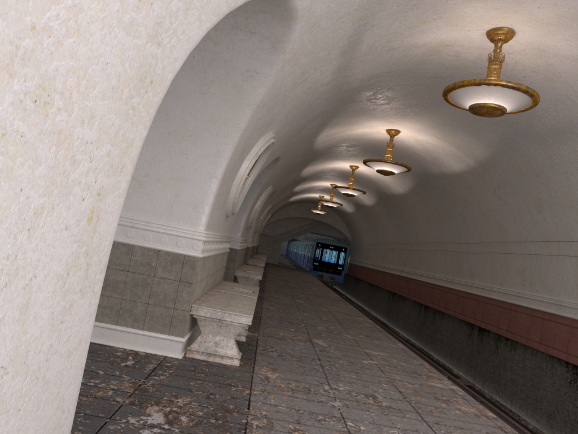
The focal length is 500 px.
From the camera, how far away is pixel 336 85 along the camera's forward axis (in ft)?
21.8

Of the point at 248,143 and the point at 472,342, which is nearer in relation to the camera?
the point at 248,143

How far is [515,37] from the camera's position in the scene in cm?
560

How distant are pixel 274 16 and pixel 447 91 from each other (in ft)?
8.66

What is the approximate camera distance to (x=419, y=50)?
612cm

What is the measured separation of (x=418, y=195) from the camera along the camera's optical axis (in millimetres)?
14366

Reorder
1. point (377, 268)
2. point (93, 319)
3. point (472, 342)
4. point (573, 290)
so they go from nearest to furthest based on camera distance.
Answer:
point (93, 319), point (573, 290), point (472, 342), point (377, 268)

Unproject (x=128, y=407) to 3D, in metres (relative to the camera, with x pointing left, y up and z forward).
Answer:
(1.06, -1.25, 3.30)

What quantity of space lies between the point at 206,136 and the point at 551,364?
715 cm

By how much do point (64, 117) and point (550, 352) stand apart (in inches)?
352

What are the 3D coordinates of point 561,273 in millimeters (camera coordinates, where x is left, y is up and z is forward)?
(-4567, -942, 8394)

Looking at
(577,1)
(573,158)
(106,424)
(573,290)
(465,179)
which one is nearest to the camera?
(106,424)

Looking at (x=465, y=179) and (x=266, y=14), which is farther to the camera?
(x=465, y=179)

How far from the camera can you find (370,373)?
5673 millimetres

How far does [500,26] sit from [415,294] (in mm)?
11843

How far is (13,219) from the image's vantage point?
126 centimetres

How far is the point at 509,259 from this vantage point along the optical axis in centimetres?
1022

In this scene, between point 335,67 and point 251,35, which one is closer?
point 251,35

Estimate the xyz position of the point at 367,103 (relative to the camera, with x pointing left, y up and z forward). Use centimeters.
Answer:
(-130, 189, 834)

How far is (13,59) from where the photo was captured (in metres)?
1.08

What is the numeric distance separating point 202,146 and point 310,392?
8.12ft

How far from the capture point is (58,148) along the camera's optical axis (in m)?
1.40

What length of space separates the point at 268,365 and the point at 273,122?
280cm
